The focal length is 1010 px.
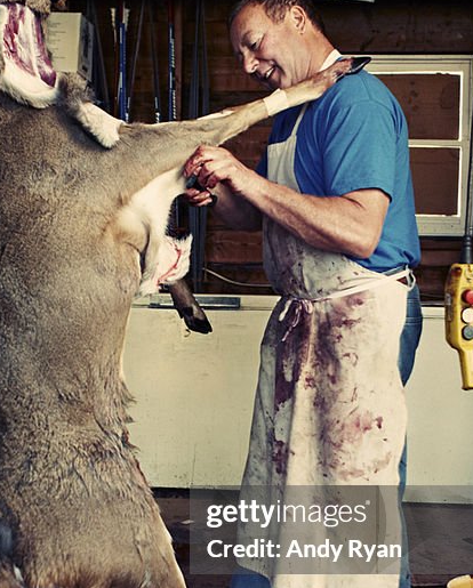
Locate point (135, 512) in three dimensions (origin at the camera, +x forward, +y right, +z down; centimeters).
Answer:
(262, -26, 57)

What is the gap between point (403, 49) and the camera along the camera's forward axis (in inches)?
262

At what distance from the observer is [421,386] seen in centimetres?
563

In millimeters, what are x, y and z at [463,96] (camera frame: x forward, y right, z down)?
(6503, 1425, -1242)

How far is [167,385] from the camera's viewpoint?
574 cm

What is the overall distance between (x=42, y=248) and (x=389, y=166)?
0.97 m

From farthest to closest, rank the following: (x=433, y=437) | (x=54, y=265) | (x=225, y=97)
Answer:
(x=225, y=97) → (x=433, y=437) → (x=54, y=265)

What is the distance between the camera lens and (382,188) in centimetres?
276

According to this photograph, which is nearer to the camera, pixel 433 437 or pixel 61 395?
pixel 61 395

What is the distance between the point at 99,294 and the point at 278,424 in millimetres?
690

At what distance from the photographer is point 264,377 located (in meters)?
3.03

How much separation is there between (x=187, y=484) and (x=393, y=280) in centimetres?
316

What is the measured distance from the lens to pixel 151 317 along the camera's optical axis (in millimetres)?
5764

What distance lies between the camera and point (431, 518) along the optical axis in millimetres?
5380

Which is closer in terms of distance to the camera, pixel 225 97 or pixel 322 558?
pixel 322 558

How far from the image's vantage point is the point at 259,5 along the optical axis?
2962 mm

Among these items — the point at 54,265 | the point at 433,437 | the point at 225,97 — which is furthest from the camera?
the point at 225,97

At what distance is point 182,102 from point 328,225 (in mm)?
4217

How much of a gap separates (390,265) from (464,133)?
379 centimetres

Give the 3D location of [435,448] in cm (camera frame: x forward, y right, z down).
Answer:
(562, 110, 85)

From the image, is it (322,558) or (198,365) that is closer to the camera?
(322,558)

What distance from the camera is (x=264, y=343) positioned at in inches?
121

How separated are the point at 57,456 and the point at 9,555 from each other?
0.94 feet
